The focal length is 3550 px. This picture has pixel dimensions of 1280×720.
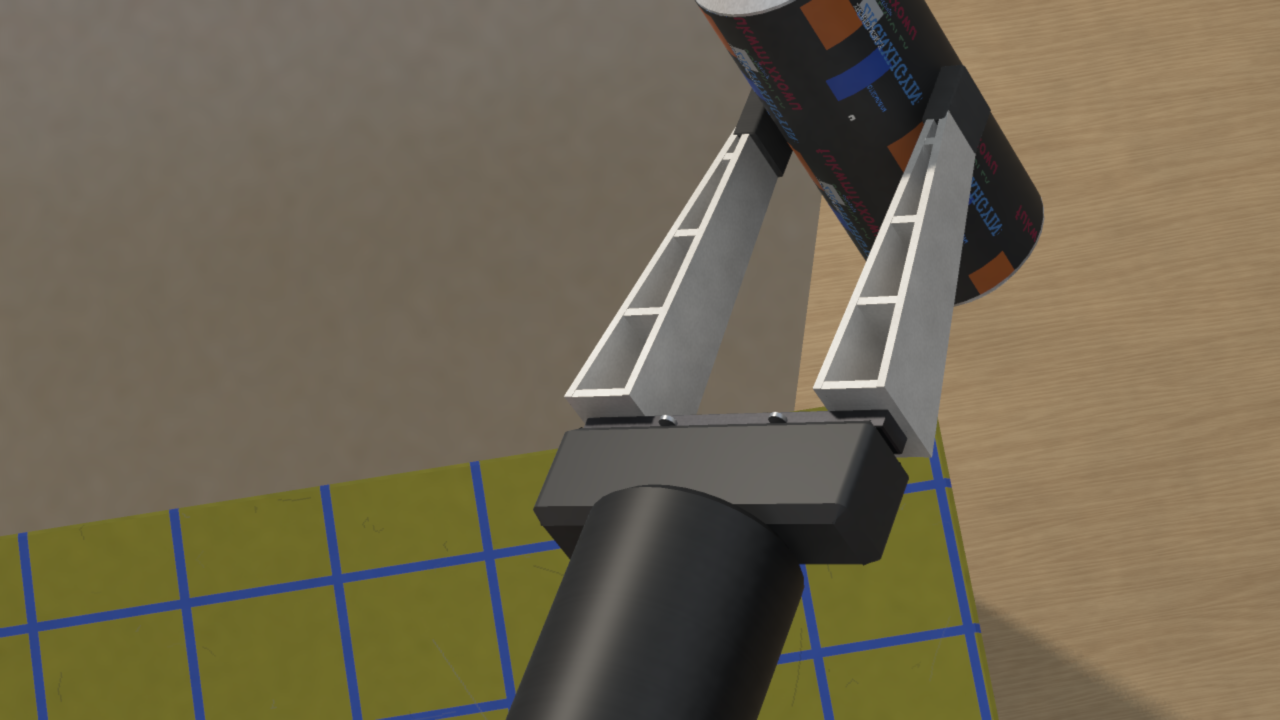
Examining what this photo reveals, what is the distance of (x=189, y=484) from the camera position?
74.18 inches

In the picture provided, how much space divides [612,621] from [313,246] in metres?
0.74

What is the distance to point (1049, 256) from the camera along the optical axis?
216.7 centimetres

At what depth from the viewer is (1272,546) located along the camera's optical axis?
2.11 metres

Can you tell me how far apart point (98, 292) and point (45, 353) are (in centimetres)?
7.6

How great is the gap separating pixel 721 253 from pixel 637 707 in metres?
0.17

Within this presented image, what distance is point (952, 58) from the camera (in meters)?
0.98

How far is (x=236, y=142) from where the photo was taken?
1.47 meters

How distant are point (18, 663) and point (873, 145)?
1.397 ft

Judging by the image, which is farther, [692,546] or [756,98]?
[756,98]

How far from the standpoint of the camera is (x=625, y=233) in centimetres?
164.0

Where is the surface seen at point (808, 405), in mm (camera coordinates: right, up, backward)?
(101, -27, -2136)

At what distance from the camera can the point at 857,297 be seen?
3.044ft

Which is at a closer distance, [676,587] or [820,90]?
[676,587]

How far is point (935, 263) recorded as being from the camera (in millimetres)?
940

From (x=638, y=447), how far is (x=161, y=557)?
37.2 cm

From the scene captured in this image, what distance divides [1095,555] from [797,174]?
574mm

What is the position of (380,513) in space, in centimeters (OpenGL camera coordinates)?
(-9.2, -5.5, -126.5)

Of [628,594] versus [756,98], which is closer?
[628,594]

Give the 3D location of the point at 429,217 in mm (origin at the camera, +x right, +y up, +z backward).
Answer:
(-94, 63, -1581)

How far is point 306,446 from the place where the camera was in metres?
1.86
